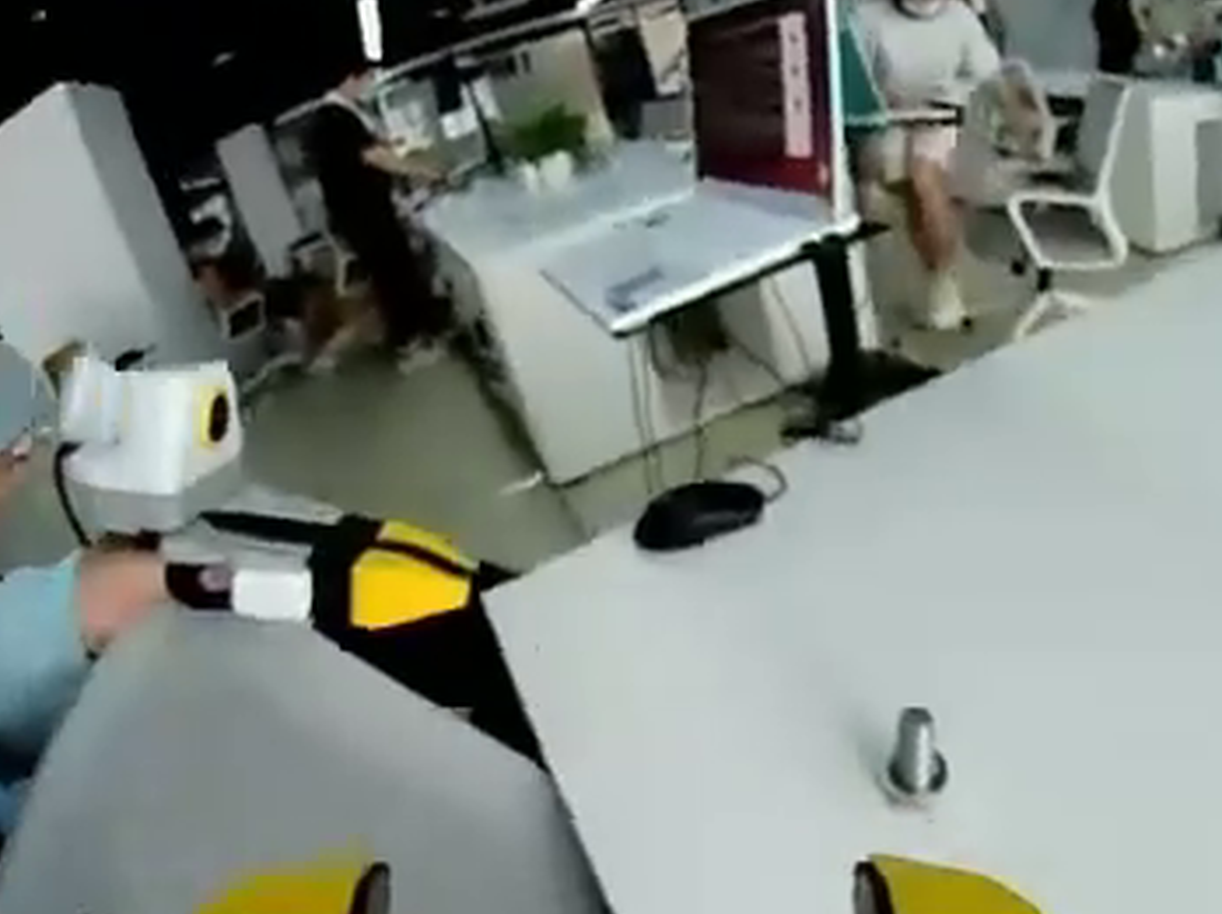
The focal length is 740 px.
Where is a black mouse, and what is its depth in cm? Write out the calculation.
Pixel: (695, 513)
Edges: (636, 533), (762, 491)
Span in pixels = √((762 - 636)² + (533 - 491)²) = 133 px
Real span ≈ 11.2 cm
Depth = focal length × real span / span in pixels = 740 × 11.2 / 133 = 62.3 cm
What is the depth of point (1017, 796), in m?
0.337
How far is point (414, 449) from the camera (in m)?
2.925
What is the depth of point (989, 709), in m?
0.389
